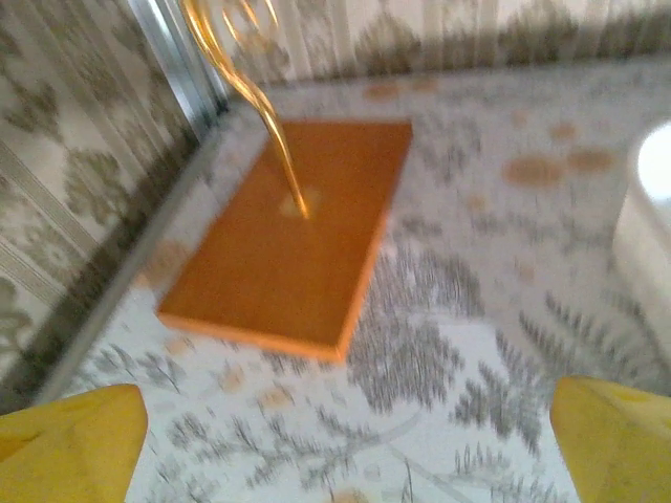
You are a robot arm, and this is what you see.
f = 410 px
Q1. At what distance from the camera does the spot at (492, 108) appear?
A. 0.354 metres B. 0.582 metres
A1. A

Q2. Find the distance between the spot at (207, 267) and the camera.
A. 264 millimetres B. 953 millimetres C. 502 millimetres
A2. A

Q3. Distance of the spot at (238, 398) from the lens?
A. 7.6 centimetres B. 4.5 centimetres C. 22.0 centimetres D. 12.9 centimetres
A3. C

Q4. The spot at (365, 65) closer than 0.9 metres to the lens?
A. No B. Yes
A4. B

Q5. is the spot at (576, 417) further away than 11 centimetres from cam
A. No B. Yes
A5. A

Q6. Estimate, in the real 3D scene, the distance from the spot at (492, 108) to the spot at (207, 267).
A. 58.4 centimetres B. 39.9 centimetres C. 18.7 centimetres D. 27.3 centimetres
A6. D

